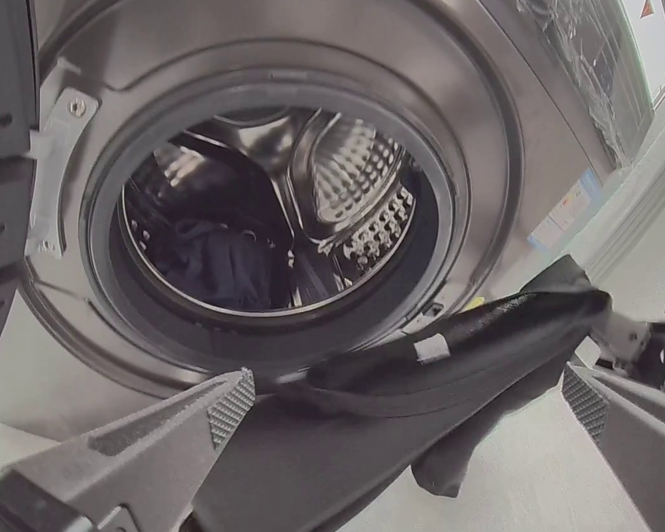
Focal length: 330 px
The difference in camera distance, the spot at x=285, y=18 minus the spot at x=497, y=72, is -3.4 centimetres.
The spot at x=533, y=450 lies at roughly 103.5 centimetres from the camera.
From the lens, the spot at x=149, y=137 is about 18.4 centimetres away.
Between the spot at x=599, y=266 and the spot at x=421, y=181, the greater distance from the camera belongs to the spot at x=599, y=266.
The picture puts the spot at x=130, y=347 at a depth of 30.9 centimetres.
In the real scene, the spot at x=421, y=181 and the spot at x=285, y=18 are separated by 18.1 centimetres, point to point.
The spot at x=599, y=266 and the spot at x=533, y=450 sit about 129.0 centimetres from each other.
